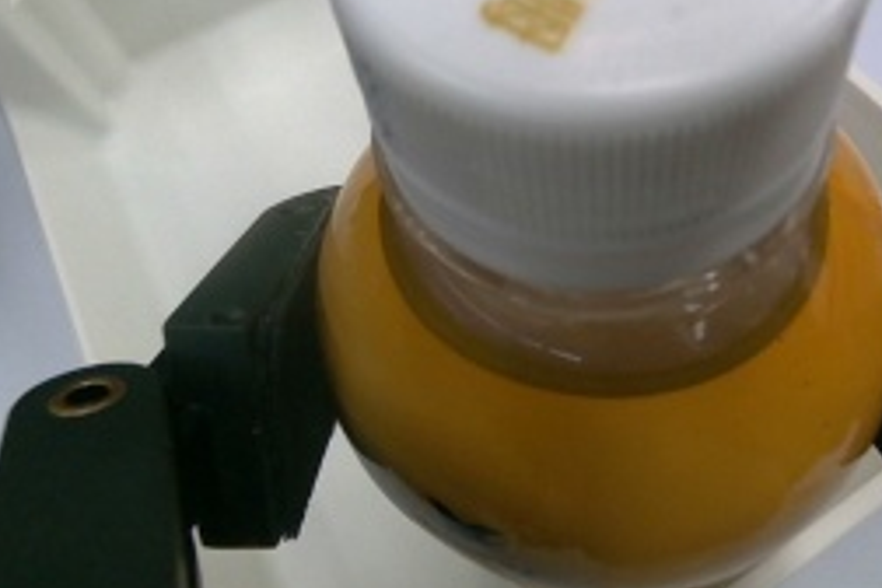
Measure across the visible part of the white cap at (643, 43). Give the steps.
Actual span: about 3.3 cm
Edge pixels: (348, 43), (852, 43)
Span in the image = 852 - 348 = 504 px
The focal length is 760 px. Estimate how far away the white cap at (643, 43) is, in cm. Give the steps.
Distance from the camera = focal length * actual span / span in the image = 760 * 3.3 / 504 = 5.0 cm
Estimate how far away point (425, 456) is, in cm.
7.3
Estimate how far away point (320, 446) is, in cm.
8.5
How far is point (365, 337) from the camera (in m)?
0.075
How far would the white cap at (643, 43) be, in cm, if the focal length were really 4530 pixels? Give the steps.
Distance from the camera = focal length * actual span / span in the image = 4530 * 3.3 / 504 = 29.7 cm
